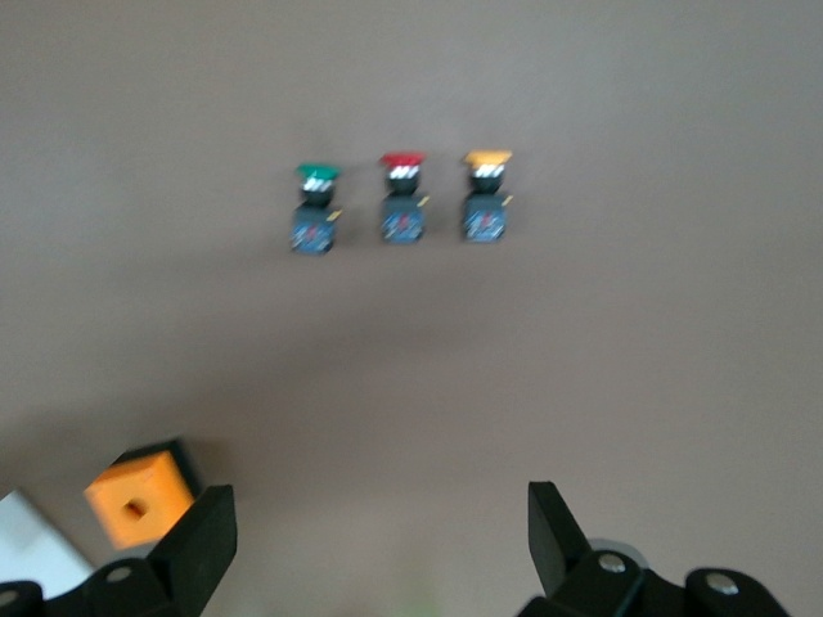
The gripper is lined up with the yellow cap at (479, 157) once it moves 2.8 in to the right and 6.4 in up.
In the gripper's forward direction, the gap from the tips to the yellow cap at (479, 157) measures 11.8 in.
The distance separating the red cap at (392, 160) from the fingertips is 13.3 in.
